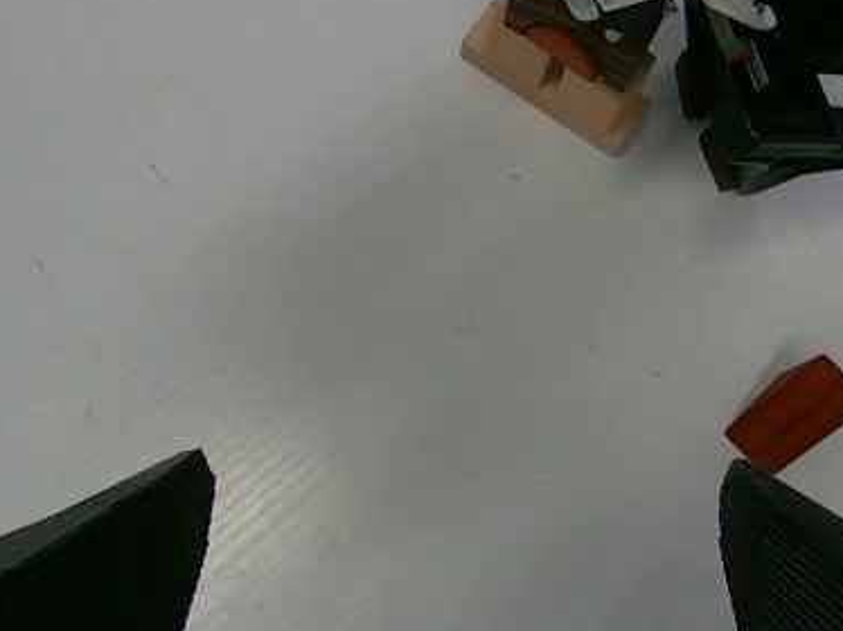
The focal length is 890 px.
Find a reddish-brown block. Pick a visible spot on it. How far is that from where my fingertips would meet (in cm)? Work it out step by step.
Where the fingertips would meet: pixel (459, 473), depth ≈ 14.9 cm
Reddish-brown block: pixel (810, 397), depth ≈ 37.7 cm
Ahead = object depth - fingertip depth = 37.7 - 14.9 = 22.8 cm
Right of the fingertips ≈ 14.1 cm
Down from the fingertips ≈ -0.5 cm
Straight-line distance = sqrt(ahead^2 + right^2 + down^2) = sqrt(22.8^2 + 14.1^2 + (-0.5)^2) = 26.8 cm
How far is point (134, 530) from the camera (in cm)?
12.0
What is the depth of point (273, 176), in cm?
40.2
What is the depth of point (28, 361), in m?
0.373
